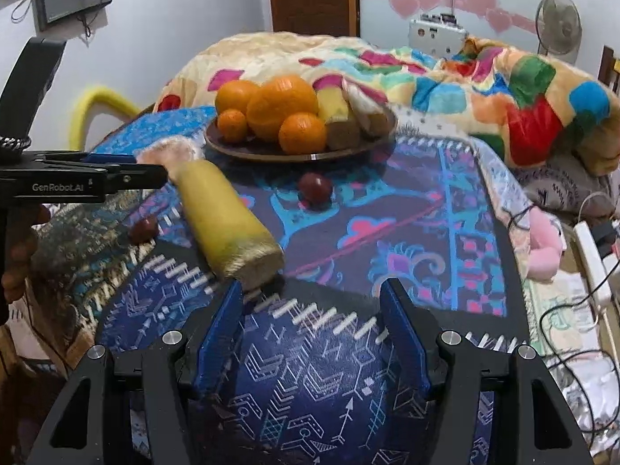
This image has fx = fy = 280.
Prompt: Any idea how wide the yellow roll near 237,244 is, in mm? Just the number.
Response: 32

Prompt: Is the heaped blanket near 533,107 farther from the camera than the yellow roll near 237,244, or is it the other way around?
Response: heaped blanket

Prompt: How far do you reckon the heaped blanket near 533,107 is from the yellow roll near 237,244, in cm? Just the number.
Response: 64.1

